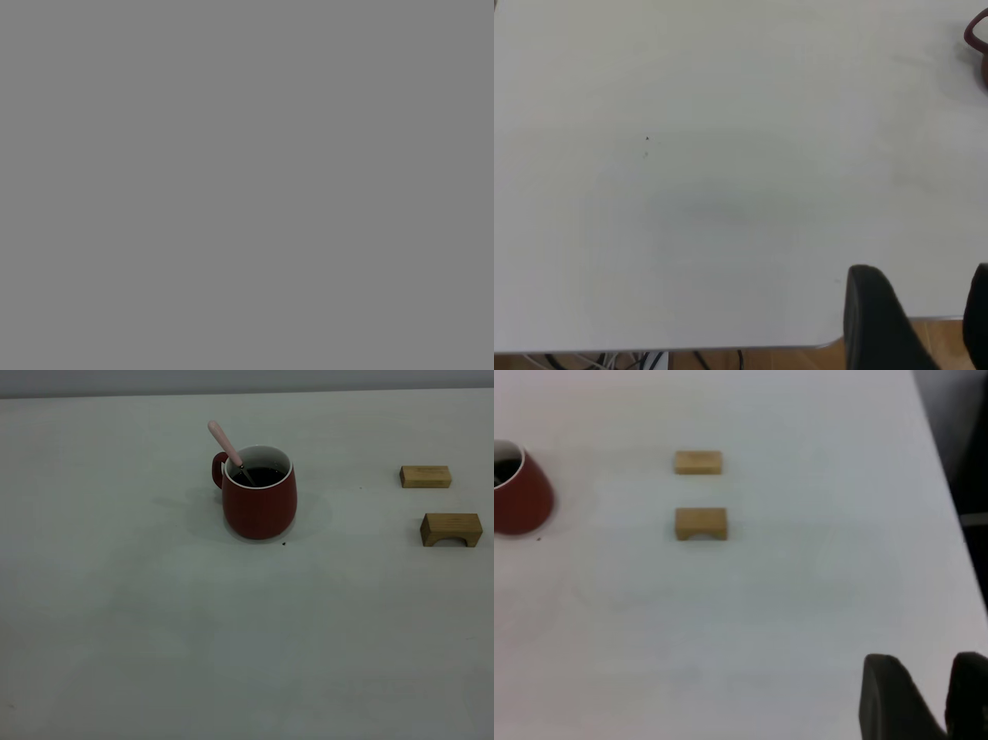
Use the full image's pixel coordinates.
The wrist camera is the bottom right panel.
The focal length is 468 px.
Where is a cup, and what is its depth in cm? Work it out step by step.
Position in the image: (517, 497)
Endpoints: (524, 448), (524, 533)
Apparent size = 533 − 448 = 85 px
Real size ≈ 10.2 cm
Depth = focal length × real size ÷ apparent size = 468 × 10.2 ÷ 85 = 56.2 cm
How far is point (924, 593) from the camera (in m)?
0.544
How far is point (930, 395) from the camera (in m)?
0.949
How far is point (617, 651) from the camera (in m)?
0.503
